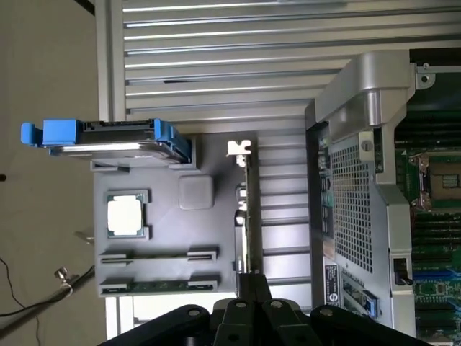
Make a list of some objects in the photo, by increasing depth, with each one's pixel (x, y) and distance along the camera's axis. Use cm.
- silver computer case: [362, 107], 23.0 cm
- metal bracket expansion card: [248, 239], 29.4 cm
- green motherboard: [428, 144], 36.2 cm

